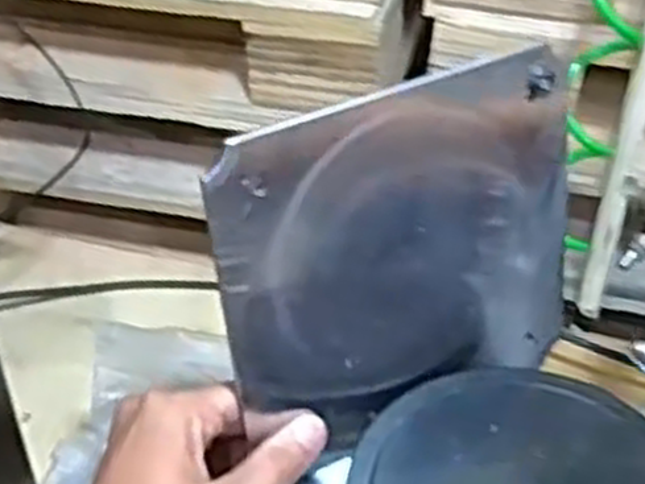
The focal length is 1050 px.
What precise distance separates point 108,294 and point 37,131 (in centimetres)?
35.1

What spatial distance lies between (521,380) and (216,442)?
14.4cm

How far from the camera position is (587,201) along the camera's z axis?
846 millimetres

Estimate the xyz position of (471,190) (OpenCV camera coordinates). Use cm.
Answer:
(6.5, -2.3, 46.0)

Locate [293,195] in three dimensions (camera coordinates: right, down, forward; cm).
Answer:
(-1.1, -1.8, 41.4)

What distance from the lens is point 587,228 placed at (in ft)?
2.812

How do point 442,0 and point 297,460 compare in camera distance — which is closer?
point 297,460

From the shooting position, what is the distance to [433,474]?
446 millimetres

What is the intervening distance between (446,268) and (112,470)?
0.169 m

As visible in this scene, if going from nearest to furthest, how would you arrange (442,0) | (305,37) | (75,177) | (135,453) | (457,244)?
1. (135,453)
2. (457,244)
3. (442,0)
4. (305,37)
5. (75,177)

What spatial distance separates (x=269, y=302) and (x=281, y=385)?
4.3cm

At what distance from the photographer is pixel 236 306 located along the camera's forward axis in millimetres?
418

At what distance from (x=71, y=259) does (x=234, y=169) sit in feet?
1.979

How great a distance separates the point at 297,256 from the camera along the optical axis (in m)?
0.426

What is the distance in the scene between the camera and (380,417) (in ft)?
1.550

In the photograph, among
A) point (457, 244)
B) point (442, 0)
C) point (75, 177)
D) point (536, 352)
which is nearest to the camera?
point (457, 244)

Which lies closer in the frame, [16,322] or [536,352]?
[536,352]

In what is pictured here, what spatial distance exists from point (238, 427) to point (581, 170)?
0.449 metres

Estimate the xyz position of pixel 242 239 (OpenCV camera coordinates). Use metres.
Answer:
(-0.031, -0.001, 0.409)

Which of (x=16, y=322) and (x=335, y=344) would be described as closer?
(x=335, y=344)

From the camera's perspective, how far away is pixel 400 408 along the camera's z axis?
476 mm

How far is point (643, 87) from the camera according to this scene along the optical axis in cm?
75.0

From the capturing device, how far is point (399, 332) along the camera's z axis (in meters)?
0.477
